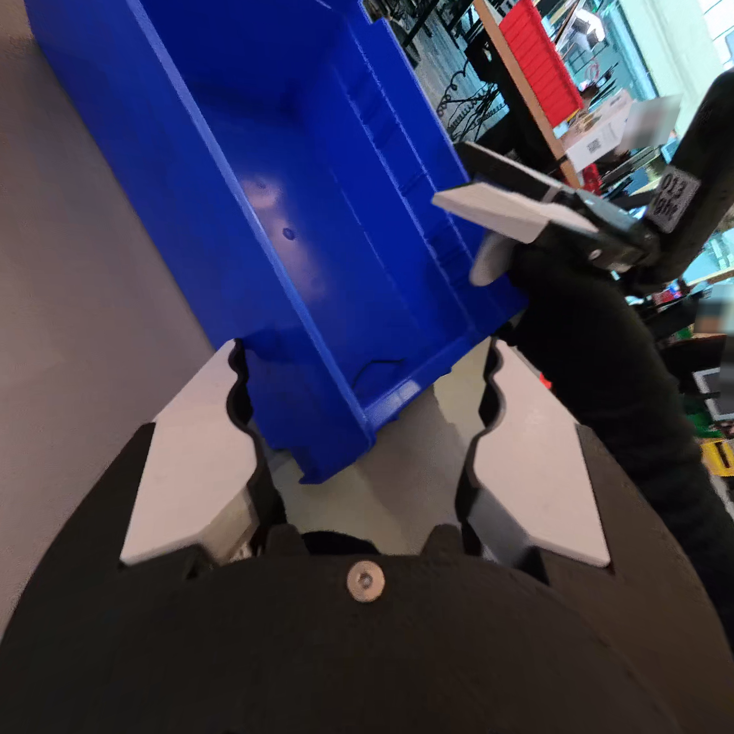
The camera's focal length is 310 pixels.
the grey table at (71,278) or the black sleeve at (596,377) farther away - the black sleeve
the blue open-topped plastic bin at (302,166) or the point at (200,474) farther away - the blue open-topped plastic bin at (302,166)
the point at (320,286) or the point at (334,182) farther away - the point at (334,182)
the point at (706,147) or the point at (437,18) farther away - the point at (437,18)
